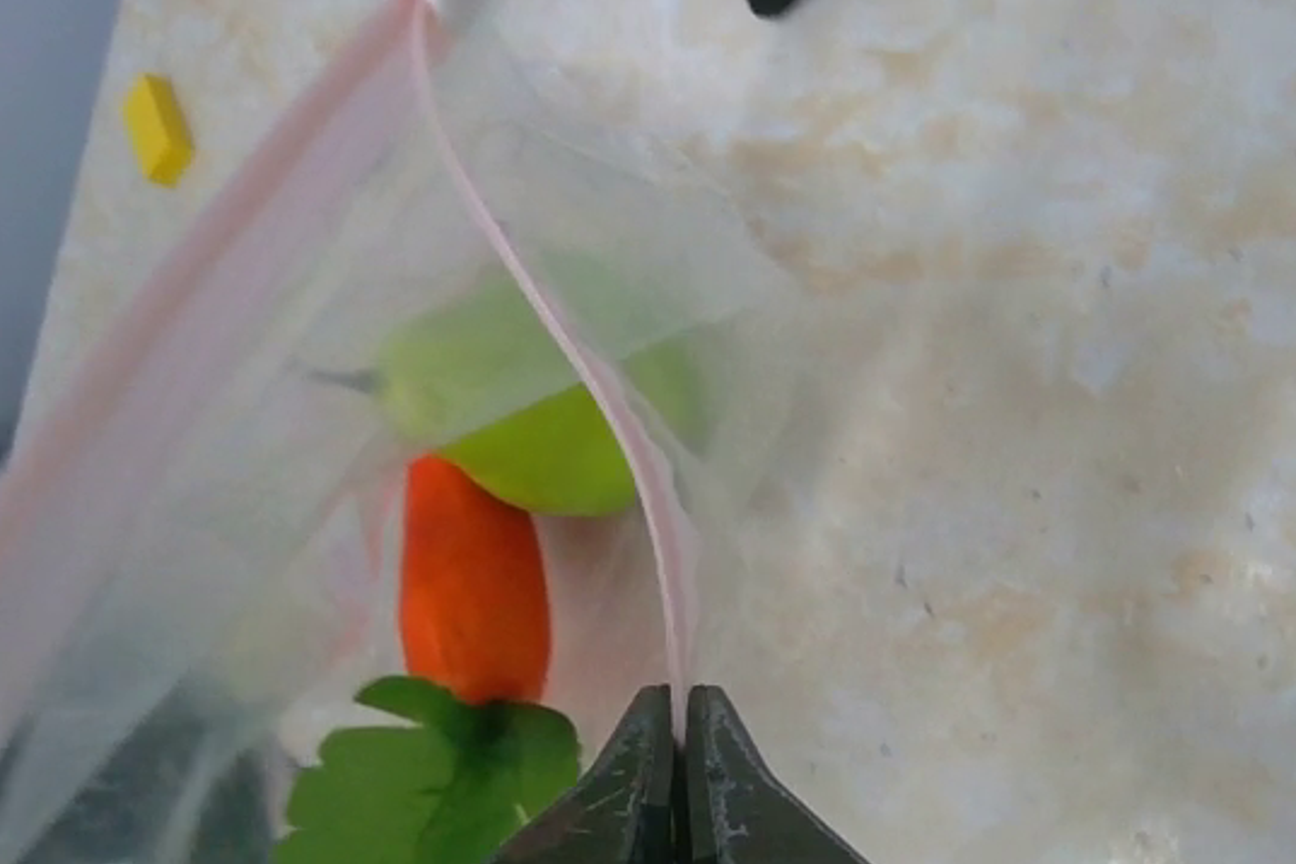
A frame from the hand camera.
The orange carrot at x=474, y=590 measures 0.041 m across.
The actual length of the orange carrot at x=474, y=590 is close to 0.062 m.
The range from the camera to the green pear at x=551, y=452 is 0.273 m.
